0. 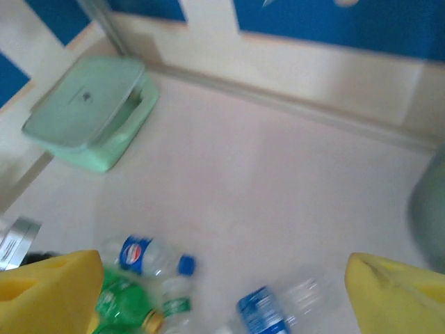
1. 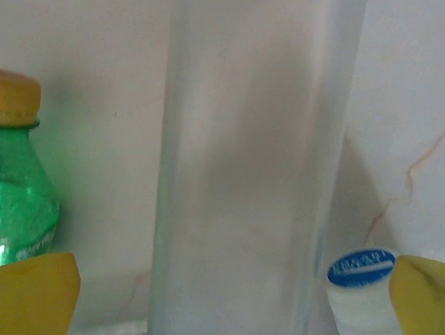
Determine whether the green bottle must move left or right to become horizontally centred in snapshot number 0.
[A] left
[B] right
[B]

